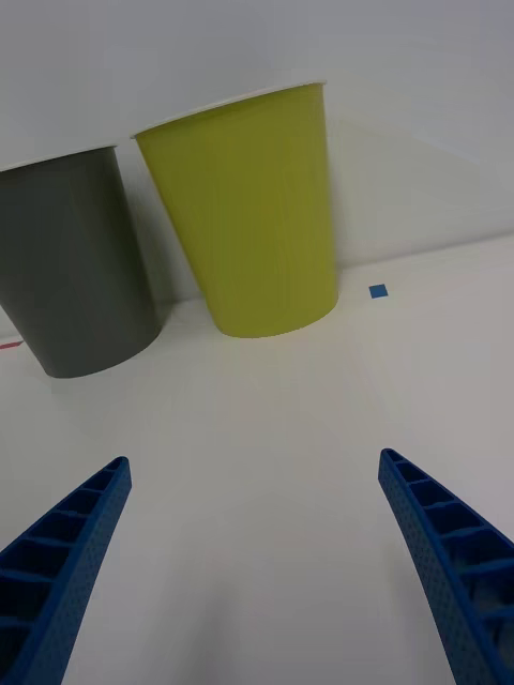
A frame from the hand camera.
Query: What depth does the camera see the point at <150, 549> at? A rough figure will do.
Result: Estimated at 10 inches.
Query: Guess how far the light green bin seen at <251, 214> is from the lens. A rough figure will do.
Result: Maybe 16 inches.
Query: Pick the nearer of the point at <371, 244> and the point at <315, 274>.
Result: The point at <315, 274> sits closer.
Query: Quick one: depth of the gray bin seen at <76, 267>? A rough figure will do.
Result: 17 inches from the camera.
